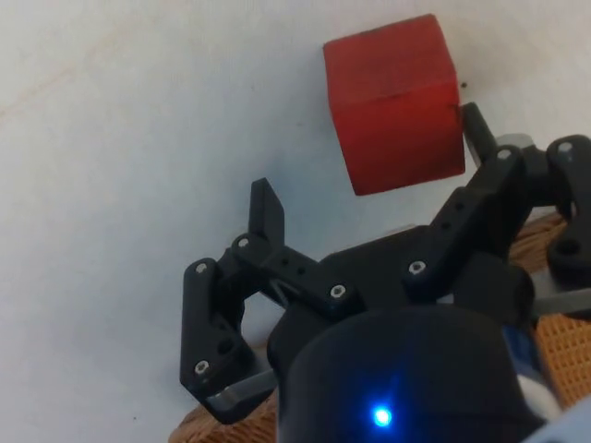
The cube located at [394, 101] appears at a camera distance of 19.9 cm.
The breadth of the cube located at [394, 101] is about 4.4 cm.
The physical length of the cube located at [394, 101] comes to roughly 6.7 cm.
